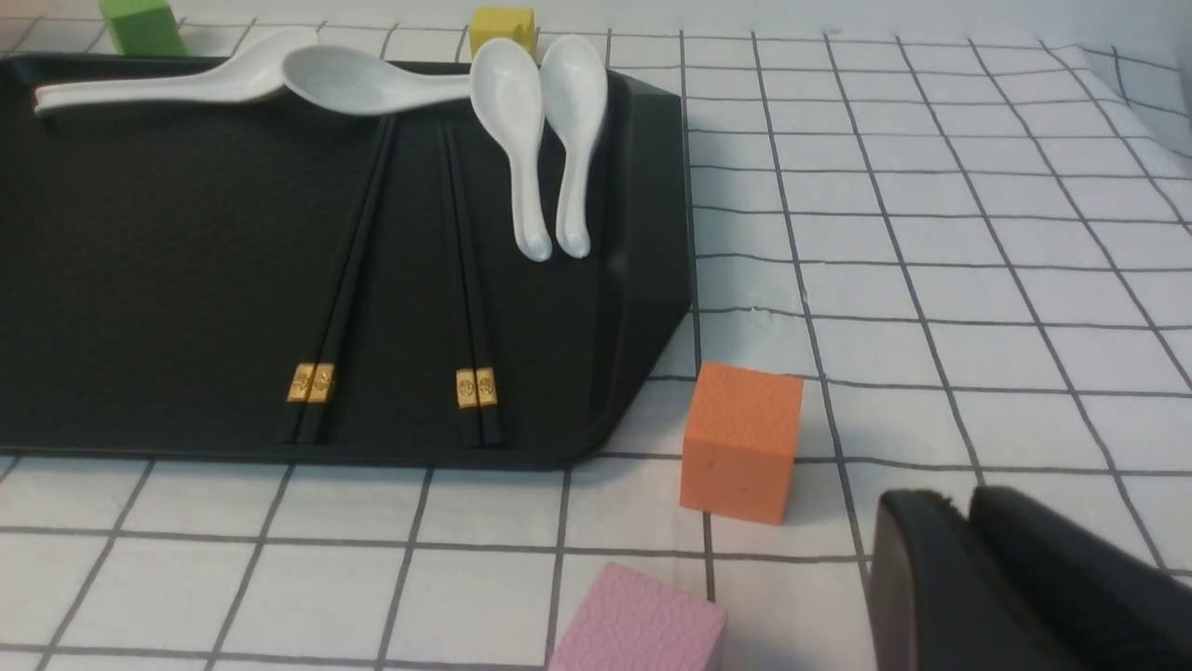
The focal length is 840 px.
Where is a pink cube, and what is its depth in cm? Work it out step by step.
Location: (639, 619)
Edge pixels: (572, 617), (726, 617)
Apparent size = 726 - 572 = 154 px
Actual size ≈ 3.8 cm
Distance = focal length * actual size / apparent size = 840 * 3.8 / 154 = 20.7 cm
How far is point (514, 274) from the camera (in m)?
0.351
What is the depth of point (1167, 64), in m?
0.494
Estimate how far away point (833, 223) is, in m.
0.379
